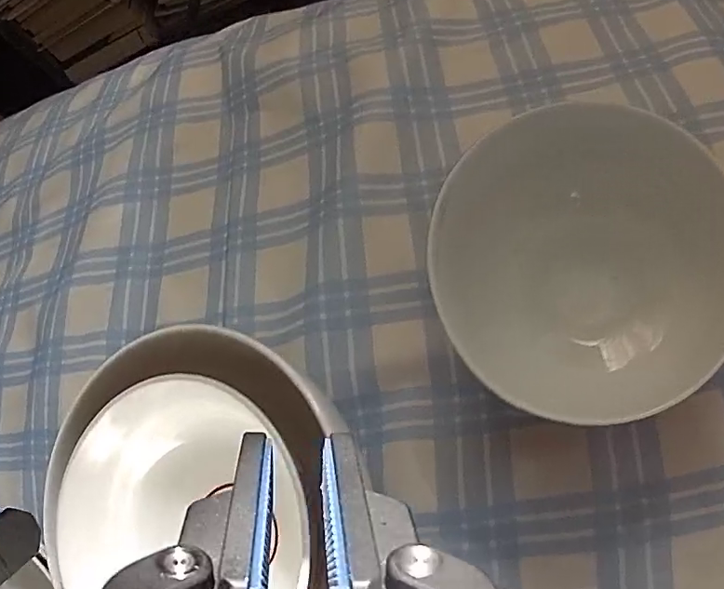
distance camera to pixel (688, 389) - 145 millimeters
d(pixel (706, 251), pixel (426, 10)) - 214 millimeters
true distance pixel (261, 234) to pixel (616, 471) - 192 millimeters
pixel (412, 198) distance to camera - 257 millimeters
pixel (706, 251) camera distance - 170 millimeters
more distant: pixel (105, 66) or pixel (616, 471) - pixel (105, 66)
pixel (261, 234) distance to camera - 277 millimeters
